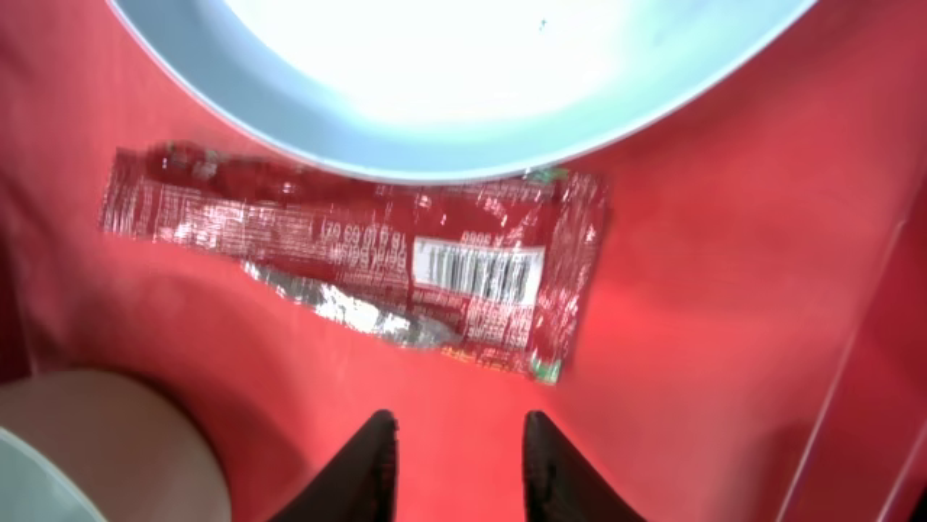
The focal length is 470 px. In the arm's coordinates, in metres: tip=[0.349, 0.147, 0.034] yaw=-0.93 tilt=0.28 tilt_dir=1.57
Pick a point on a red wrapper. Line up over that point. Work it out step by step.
Red wrapper: at (465, 254)
Going straight down, the gripper lands at: (488, 355)
Gap right in the picture ≈ -0.005 m
Gap up in the picture ≈ 0.029 m
Picture right, in the arm's axes = (cos(yaw), sin(yaw)) = (cos(-0.93), sin(-0.93)) = (0.598, -0.802)
Picture up, in the arm's axes = (-sin(yaw), cos(yaw)) = (0.802, 0.598)
Move = gap right · picture right + gap up · picture up = -0.005 · (0.598, -0.802) + 0.029 · (0.802, 0.598) = (0.020, 0.021) m
Goal = tip + move = (0.349, 0.147) + (0.020, 0.021) = (0.369, 0.168) m
Length of the move = √(0.020² + 0.021²) = 0.029 m
Lined up before the move (within 0.02 m)? 0.029 ≥ 0.02, so no
